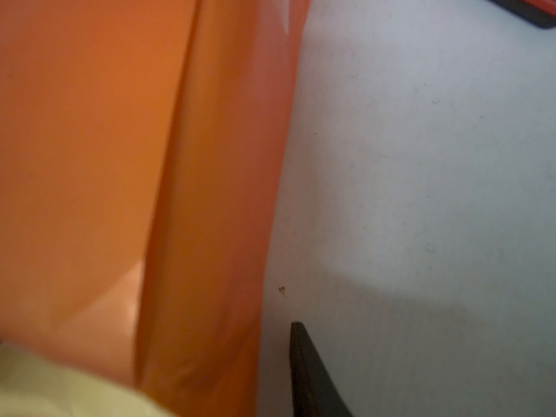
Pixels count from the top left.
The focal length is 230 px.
* **distance from camera to point column 273, row 308:** 10.5 centimeters
* **measured depth of point column 385, row 81:** 11.8 centimeters
* **point column 378, row 34 camera range:** 12.4 centimeters
